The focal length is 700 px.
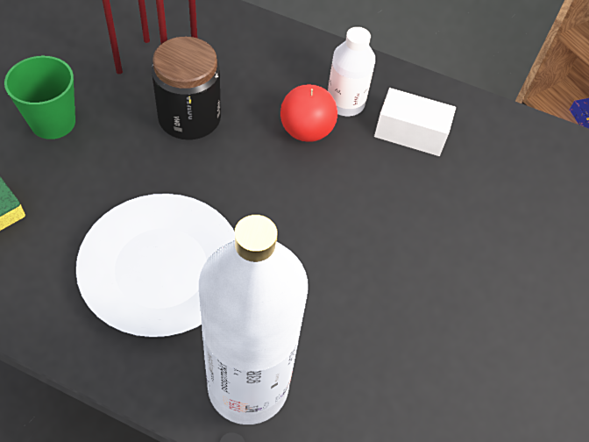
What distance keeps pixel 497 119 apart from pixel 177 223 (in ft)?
1.57

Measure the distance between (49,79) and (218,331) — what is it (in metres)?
0.52

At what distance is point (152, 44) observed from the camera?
1026mm

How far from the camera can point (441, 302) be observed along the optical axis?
82.8cm

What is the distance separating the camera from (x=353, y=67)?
90.2 cm

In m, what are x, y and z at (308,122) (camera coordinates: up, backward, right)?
(0.127, -0.894, 0.019)

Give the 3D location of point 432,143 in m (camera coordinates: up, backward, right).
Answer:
(0.104, -0.932, 0.184)

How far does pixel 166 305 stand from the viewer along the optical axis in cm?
79.5

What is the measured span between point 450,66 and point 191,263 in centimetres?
140.7

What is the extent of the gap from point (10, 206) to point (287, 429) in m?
0.41

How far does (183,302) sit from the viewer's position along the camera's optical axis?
2.620 feet

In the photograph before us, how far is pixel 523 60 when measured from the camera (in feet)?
6.72

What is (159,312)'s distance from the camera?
0.79 m

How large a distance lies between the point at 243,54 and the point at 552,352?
1.929ft

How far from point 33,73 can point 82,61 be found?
0.11 metres

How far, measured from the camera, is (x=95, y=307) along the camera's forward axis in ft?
2.53

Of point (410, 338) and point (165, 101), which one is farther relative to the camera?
point (165, 101)

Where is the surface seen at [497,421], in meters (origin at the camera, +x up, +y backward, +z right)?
(-0.216, -0.754, 0.219)

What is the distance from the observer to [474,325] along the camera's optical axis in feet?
2.67
